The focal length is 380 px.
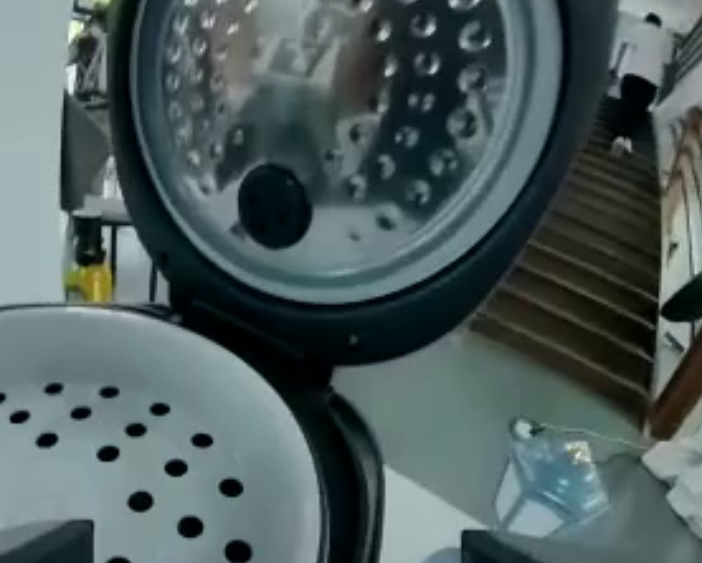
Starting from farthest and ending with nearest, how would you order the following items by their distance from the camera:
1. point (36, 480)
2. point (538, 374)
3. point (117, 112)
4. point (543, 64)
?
point (538, 374) > point (117, 112) > point (543, 64) > point (36, 480)

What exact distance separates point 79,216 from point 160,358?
0.309 m

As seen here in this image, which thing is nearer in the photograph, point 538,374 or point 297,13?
point 297,13

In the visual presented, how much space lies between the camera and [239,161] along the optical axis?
20.5 centimetres

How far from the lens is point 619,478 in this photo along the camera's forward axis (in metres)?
1.385

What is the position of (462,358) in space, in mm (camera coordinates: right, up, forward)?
(593, -393, 1989)

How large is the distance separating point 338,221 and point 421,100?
0.068 m

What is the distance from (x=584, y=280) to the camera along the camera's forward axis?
2521mm

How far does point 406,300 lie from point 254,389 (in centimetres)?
8.0

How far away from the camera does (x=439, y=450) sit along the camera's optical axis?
4.310 feet

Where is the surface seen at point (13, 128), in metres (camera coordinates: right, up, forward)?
(-0.887, 0.463, 0.783)

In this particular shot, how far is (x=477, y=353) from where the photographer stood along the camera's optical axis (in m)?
2.079

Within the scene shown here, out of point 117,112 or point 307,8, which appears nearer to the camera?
point 307,8

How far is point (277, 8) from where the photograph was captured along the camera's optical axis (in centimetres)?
17.0

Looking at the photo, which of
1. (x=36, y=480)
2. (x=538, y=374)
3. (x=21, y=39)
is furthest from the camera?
(x=538, y=374)

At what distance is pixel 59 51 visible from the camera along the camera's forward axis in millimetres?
807

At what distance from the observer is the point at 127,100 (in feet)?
0.695

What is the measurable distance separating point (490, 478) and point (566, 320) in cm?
144.4

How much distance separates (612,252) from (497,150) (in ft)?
10.431

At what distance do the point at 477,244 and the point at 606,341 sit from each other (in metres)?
2.604

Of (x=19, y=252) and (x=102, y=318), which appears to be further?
(x=19, y=252)

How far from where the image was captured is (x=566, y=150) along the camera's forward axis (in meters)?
0.131

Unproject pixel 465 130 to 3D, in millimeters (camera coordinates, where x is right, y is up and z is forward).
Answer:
(47, 61, 155)
